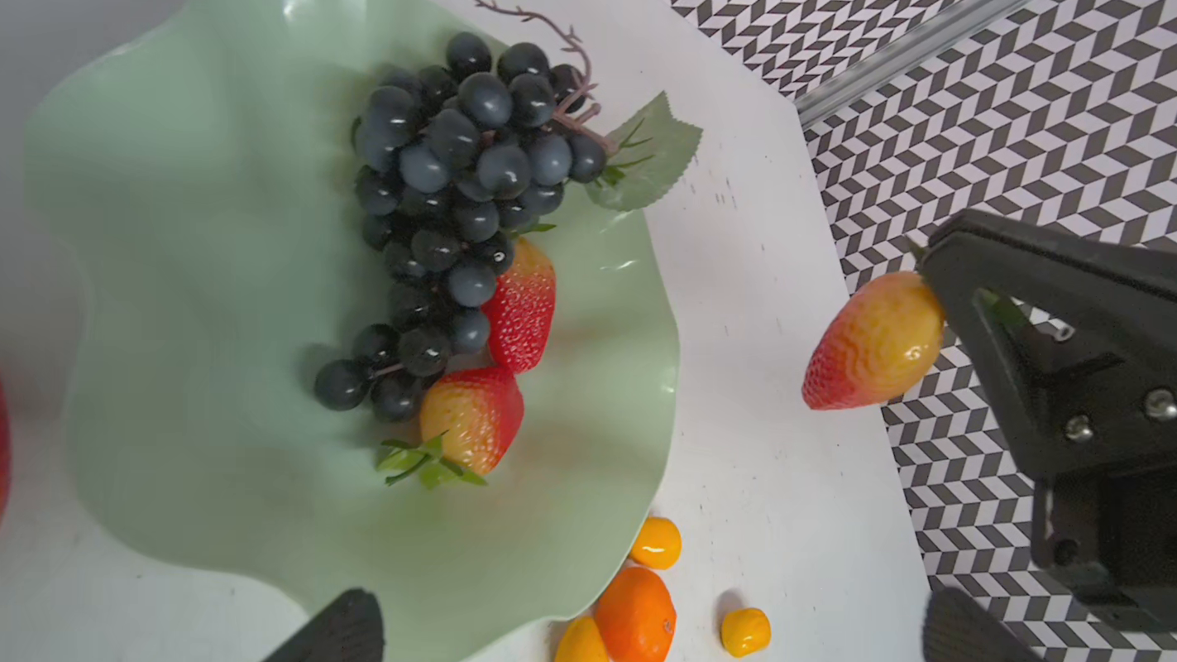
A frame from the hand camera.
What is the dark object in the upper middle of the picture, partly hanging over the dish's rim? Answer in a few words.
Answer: A bunch of dark grapes
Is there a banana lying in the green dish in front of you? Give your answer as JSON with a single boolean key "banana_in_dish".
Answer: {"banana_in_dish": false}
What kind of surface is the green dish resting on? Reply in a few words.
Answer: A white tabletop
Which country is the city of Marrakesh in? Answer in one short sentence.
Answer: Marrakesh is in Morocco.
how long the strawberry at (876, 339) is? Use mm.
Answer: 50 mm
